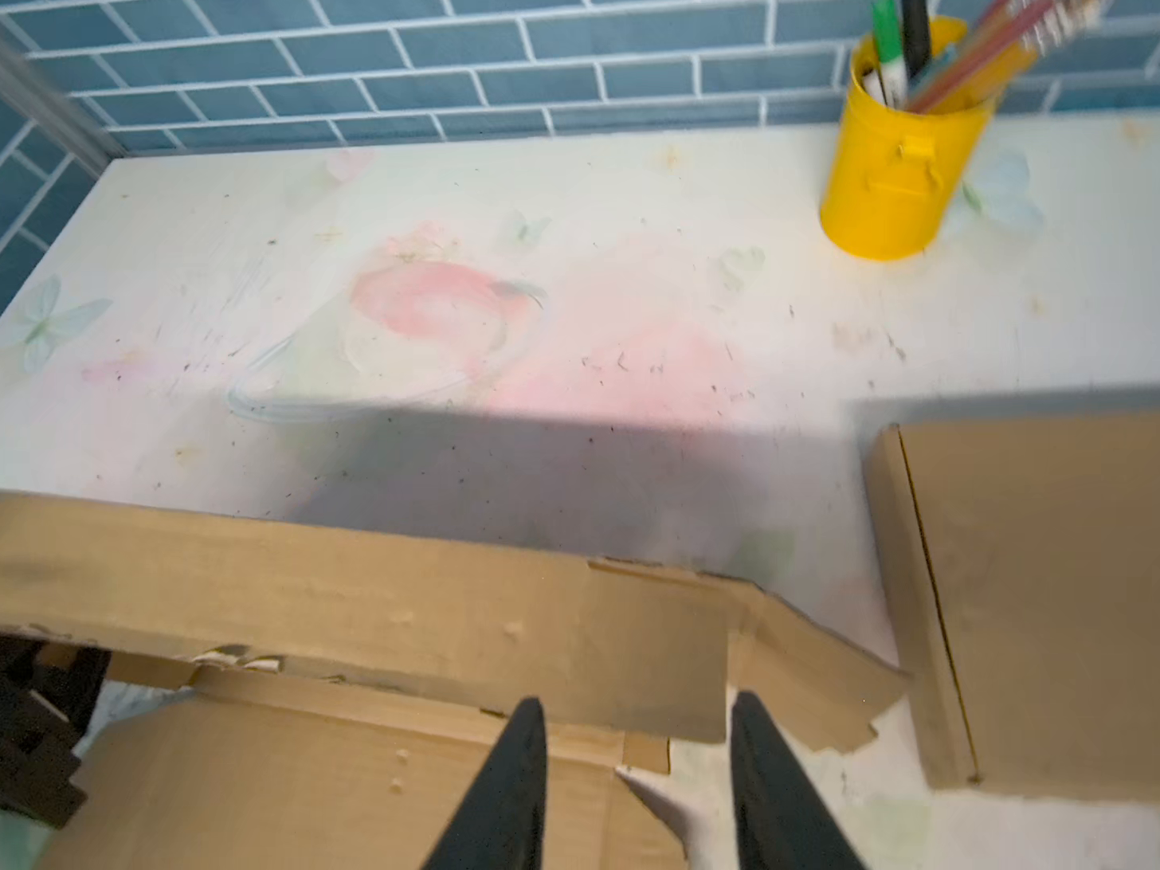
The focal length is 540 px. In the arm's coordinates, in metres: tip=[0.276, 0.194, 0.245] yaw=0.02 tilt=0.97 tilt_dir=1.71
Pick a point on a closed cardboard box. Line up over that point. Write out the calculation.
Closed cardboard box: pixel (1143, 593)
Where the gripper would land: (669, 723)
Error right in the image ≈ 0.213 m
Error up in the image ≈ 0.048 m
Image right, in the arm's axes = (cos(yaw), sin(yaw)) = (cos(0.02), sin(0.02)) = (1.000, 0.020)
Image up, in the arm's axes = (-sin(yaw), cos(yaw)) = (-0.020, 1.000)
Move = error right × image right + error up × image up = 0.213 × (1.000, 0.020) + 0.048 × (-0.020, 1.000) = (0.212, 0.052) m
New position = tip + move = (0.276, 0.194) + (0.212, 0.052) = (0.488, 0.246) m
Length of the move = √(0.212² + 0.052²) = 0.218 m
Lined up to begin with (within 0.02 m)? 0.218 ≥ 0.02, so no
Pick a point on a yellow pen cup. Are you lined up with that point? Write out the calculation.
Yellow pen cup: pixel (902, 171)
Where the gripper would land: (669, 723)
Error right in the image ≈ 0.156 m
Error up in the image ≈ 0.294 m
Image right, in the arm's axes = (cos(yaw), sin(yaw)) = (cos(0.02), sin(0.02)) = (1.000, 0.020)
Image up, in the arm's axes = (-sin(yaw), cos(yaw)) = (-0.020, 1.000)
Move = error right × image right + error up × image up = 0.156 × (1.000, 0.020) + 0.294 × (-0.020, 1.000) = (0.150, 0.297) m
New position = tip + move = (0.276, 0.194) + (0.150, 0.297) = (0.426, 0.491) m
Length of the move = √(0.150² + 0.297²) = 0.333 m
Lined up (within 0.02 m)? 0.333 ≥ 0.02, so no
